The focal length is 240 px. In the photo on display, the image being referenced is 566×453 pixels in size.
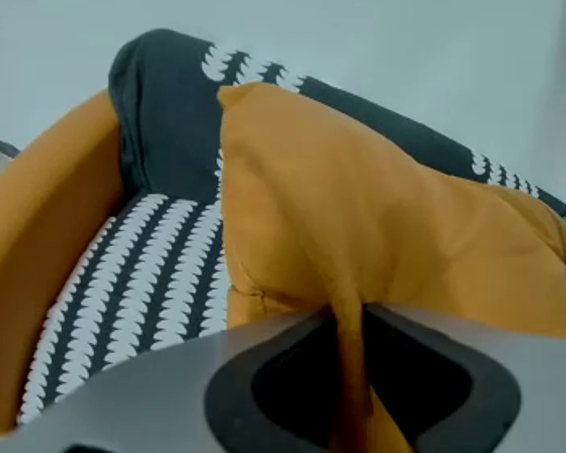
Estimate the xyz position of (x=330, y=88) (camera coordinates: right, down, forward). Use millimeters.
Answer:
(78, -254, 397)

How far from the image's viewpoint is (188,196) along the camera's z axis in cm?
53.8

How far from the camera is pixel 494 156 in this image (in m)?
0.454

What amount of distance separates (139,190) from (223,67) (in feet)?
1.058

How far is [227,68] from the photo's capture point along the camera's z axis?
0.376 m

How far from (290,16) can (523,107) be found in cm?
56.4

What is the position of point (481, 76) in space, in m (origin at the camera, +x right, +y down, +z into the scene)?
(0.395, -0.305, 0.330)

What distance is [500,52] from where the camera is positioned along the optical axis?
0.921 feet

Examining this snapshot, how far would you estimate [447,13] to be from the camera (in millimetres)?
266

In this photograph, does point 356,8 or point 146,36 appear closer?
point 356,8

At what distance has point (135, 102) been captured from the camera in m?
0.404

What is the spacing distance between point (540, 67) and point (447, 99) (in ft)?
0.835

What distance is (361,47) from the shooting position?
1.161 ft

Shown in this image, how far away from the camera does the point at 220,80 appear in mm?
383

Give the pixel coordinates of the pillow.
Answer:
(380,228)

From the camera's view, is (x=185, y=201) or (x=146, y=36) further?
(x=185, y=201)

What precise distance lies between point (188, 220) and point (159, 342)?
0.788 feet
